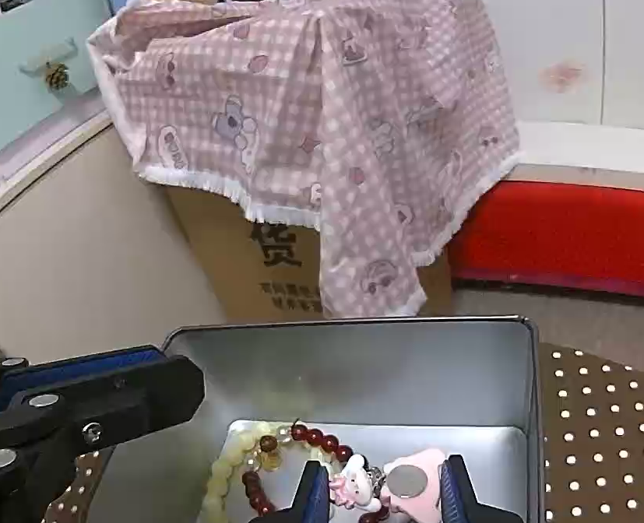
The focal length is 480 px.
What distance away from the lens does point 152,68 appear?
746mm

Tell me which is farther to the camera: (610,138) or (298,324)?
(610,138)

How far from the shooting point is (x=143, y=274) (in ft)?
2.992

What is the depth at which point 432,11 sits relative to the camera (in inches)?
34.58

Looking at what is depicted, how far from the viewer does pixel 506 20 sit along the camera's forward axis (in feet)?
3.659

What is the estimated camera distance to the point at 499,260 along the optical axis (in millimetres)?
1166

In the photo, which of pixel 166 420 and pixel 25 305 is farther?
pixel 25 305

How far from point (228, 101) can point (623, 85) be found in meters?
1.037

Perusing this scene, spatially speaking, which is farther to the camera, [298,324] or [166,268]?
[166,268]

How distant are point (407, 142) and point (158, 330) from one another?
1.978 ft

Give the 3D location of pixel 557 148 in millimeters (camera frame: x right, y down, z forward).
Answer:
(561, -303, 1069)

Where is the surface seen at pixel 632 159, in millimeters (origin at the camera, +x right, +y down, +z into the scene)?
(720, -284, 966)

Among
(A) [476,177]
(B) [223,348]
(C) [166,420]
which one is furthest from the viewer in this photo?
(A) [476,177]

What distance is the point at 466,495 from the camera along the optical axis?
0.293ft

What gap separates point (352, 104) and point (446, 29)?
1.383 ft

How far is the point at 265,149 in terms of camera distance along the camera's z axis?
682 millimetres

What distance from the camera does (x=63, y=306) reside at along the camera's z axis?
0.741 m

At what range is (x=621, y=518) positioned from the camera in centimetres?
13.8

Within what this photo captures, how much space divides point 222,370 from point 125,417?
0.101 meters

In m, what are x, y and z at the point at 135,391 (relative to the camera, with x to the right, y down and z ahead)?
(-0.047, 0.030, 0.111)

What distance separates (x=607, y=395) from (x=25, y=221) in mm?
790

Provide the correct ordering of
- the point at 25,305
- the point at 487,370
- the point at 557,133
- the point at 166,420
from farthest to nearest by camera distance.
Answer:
the point at 557,133
the point at 25,305
the point at 487,370
the point at 166,420

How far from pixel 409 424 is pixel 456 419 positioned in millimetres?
22
